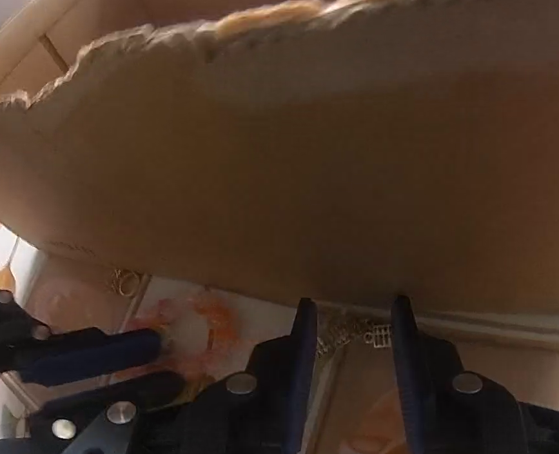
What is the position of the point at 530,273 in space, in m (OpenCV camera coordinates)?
(0.063, 0.013, 0.085)

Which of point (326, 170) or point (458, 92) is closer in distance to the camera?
point (458, 92)

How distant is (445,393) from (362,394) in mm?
51

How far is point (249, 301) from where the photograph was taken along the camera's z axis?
15.3 centimetres

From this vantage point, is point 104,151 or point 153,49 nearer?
point 153,49

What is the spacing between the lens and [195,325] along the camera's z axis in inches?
6.16

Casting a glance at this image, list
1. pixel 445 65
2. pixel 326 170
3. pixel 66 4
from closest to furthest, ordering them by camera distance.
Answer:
pixel 445 65 → pixel 326 170 → pixel 66 4

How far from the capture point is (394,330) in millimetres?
104

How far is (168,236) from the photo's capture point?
120 millimetres

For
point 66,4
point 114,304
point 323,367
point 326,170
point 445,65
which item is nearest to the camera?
point 445,65

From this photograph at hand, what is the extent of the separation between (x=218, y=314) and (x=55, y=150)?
91mm

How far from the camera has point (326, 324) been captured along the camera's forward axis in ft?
0.448

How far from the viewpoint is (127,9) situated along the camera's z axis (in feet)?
0.910

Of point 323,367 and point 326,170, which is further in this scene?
point 323,367

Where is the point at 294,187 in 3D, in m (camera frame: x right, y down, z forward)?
(0.003, -0.008, 0.077)

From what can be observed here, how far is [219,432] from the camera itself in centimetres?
6.8

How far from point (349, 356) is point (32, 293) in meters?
0.199

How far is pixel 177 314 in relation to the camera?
0.534ft

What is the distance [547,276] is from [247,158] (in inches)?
3.14

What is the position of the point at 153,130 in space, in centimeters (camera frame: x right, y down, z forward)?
(-2.5, -1.8, 7.2)

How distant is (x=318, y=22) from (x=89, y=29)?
0.937 ft

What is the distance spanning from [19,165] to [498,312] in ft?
0.534

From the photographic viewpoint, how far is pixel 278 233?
9.7cm
